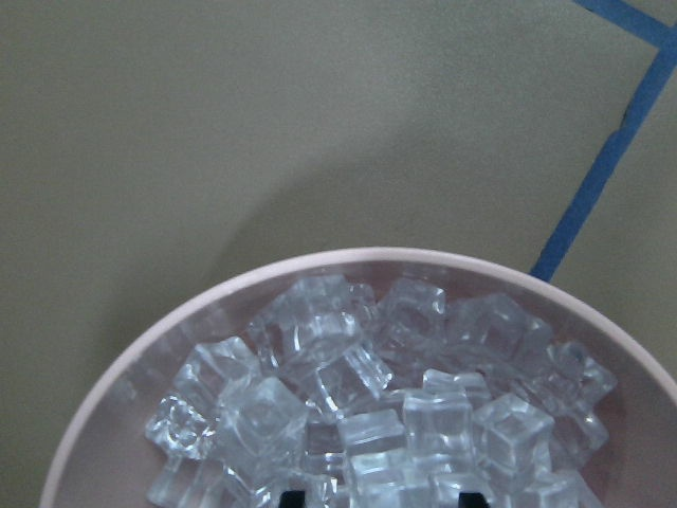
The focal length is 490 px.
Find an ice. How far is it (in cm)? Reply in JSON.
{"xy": [370, 433], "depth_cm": 17.0}
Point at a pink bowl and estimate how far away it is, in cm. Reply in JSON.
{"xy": [104, 465], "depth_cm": 16.0}
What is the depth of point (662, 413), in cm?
13.8
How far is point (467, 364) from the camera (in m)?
0.176
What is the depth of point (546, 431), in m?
0.165
